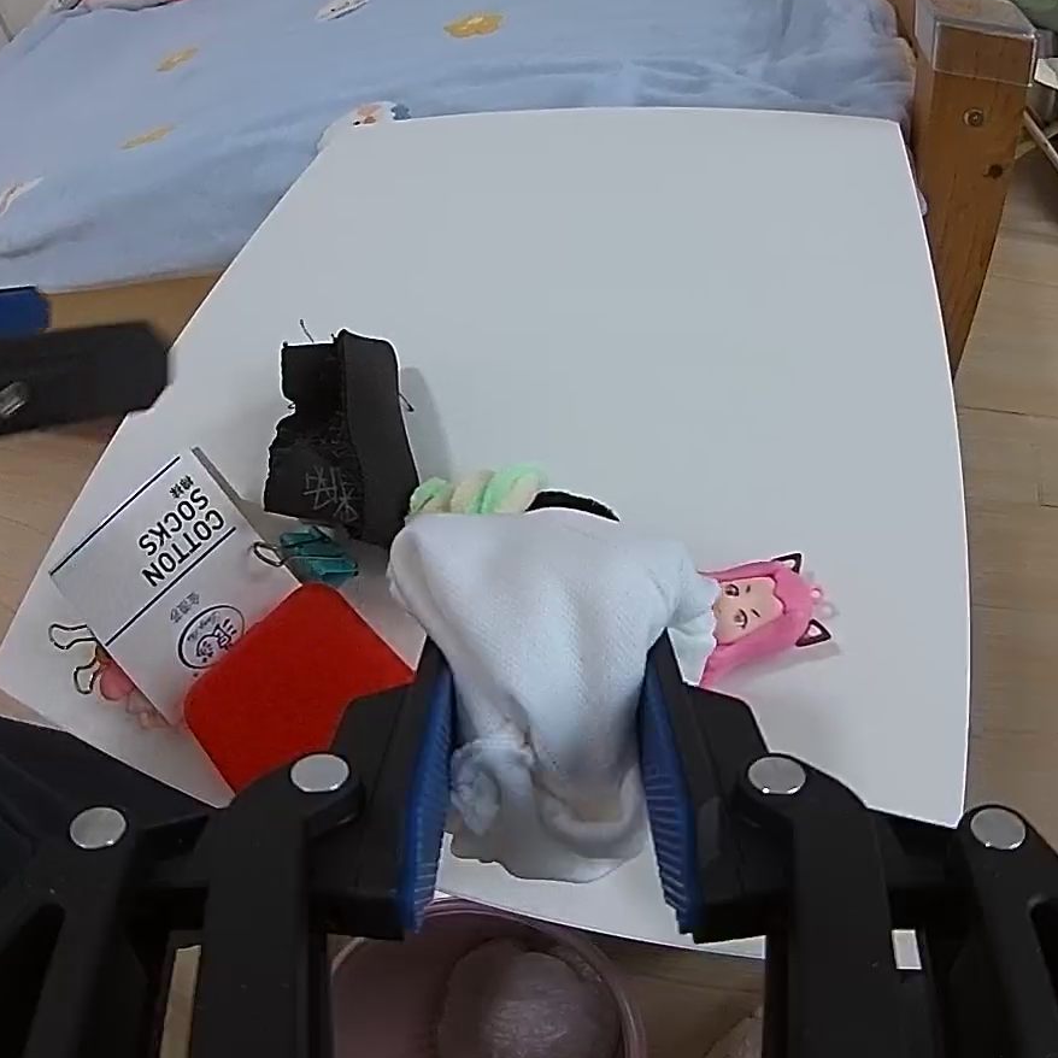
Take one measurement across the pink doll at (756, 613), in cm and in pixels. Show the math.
Physical size ≈ 2.5 cm
Opposite edges: (747, 564), (765, 657)
Apparent size = √((765 - 747)² + (657 - 564)²) = 95 px
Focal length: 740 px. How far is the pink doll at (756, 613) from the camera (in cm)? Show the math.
Distance = focal length · physical size / apparent size = 740 · 2.5 / 95 = 19.5 cm
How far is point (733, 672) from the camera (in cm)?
19.5
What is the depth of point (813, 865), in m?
0.063
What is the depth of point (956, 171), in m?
0.369
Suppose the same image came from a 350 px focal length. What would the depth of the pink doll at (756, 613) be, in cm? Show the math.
Distance = focal length · physical size / apparent size = 350 · 2.5 / 95 = 9.2 cm
